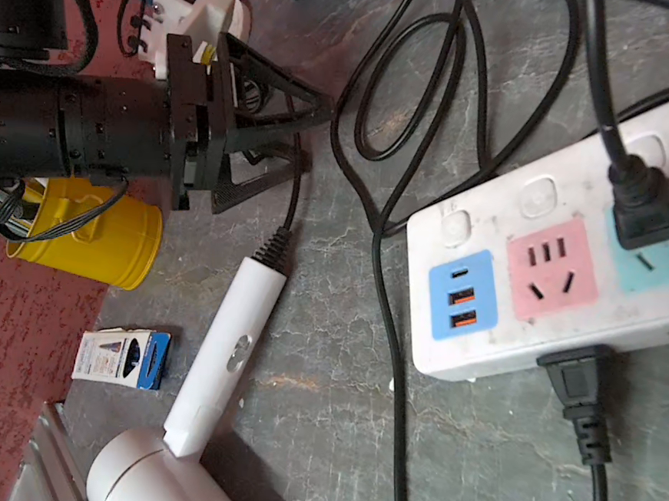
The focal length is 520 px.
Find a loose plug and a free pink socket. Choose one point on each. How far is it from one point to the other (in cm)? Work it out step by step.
Loose plug: pixel (577, 379), depth ≈ 19.7 cm
Free pink socket: pixel (551, 271), depth ≈ 20.7 cm
Offset across the image ≈ 3.8 cm
Depth offset = 20.7 - 19.7 = 1.0 cm
Straight-line distance = sqrt(offset across the image^2 + depth offset^2) = sqrt(3.8^2 + 1.0^2) = 3.9 cm
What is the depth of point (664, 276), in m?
0.178
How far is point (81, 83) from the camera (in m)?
0.291
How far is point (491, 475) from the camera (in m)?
0.232
